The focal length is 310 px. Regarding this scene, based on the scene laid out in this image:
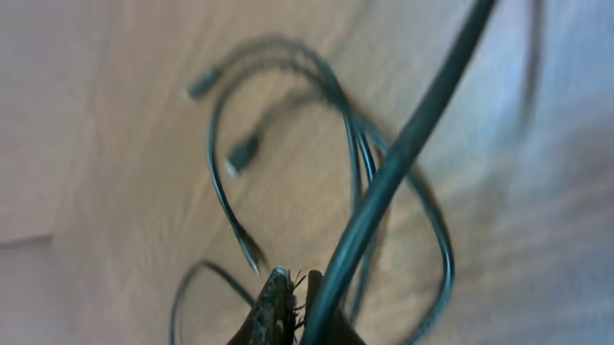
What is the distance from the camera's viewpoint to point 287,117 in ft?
0.686

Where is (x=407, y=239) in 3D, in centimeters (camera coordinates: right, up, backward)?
(5.4, -3.6, -16.3)

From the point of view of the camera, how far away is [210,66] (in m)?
0.258

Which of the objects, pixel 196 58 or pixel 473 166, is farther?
pixel 196 58

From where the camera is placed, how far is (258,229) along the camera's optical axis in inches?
9.40

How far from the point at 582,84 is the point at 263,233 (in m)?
0.198

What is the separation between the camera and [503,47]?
128mm

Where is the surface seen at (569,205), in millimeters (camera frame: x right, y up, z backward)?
(103, -14, -120)

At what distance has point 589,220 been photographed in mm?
116

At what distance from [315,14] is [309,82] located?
0.040m

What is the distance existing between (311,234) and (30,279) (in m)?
0.847

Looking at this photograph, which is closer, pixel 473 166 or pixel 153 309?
pixel 473 166

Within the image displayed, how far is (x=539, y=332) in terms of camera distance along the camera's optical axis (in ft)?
0.426

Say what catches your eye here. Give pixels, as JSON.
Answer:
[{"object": "cable strand", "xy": [403, 144]}]

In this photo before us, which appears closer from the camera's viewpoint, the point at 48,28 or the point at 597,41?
the point at 597,41

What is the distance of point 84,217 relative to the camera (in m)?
0.530

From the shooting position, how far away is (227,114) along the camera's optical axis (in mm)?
250

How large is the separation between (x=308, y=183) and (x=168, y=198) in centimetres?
19.5
